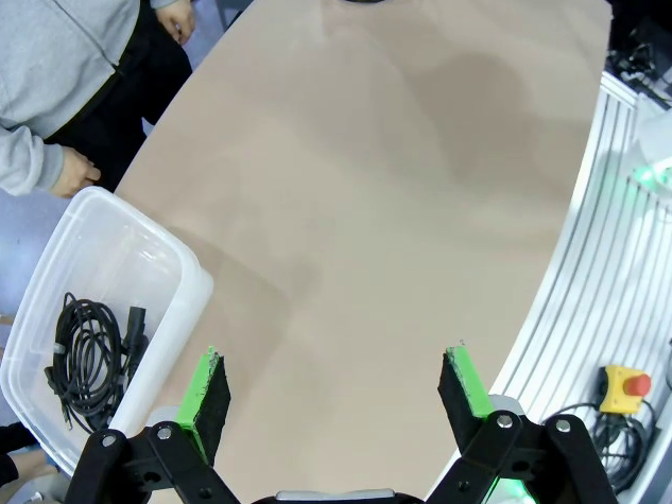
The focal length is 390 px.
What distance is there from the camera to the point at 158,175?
0.518 metres

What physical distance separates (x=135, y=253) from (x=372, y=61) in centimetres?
44.1

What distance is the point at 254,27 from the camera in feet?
1.829

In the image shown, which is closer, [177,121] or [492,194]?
[492,194]

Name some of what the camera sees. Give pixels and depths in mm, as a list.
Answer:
- bin (175, 307): 370 mm

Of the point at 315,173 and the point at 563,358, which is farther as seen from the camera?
the point at 563,358

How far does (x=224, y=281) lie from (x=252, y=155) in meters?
0.176

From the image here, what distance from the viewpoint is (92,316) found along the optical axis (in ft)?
1.455

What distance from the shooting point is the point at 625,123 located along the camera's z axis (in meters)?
0.622

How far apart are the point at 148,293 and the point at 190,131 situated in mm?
244

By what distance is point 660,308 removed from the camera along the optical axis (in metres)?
0.550

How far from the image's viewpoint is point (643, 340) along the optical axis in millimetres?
544

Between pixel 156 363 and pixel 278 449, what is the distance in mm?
186

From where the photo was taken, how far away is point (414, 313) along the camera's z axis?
1.486ft

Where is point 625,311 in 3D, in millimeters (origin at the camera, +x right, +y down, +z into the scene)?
(531, 106, 558)

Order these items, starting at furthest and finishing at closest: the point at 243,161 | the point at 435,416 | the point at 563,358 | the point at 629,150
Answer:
the point at 629,150, the point at 563,358, the point at 243,161, the point at 435,416

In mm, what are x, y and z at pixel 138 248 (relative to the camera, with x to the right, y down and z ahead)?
(-276, -5, 490)

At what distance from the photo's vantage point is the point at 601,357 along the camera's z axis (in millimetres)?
548
